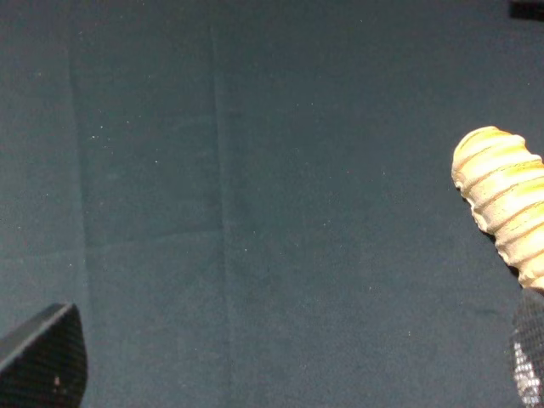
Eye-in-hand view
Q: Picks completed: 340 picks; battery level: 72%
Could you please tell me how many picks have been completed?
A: 340 picks
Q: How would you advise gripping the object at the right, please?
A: Close the gripper gently across its narrower width, in case it is soft or fragile.
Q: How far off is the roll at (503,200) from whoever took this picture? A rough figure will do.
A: 374mm
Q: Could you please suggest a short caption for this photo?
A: Ridged cream-coloured item on dark cloth
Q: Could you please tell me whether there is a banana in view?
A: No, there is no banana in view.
